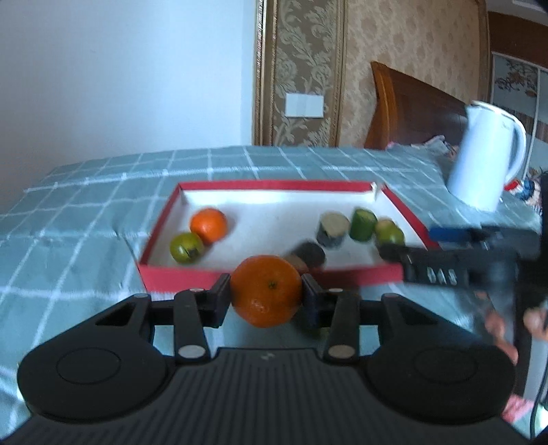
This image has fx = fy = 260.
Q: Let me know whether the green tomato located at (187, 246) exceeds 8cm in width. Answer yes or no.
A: No.
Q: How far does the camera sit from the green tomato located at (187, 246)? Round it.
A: 24cm.
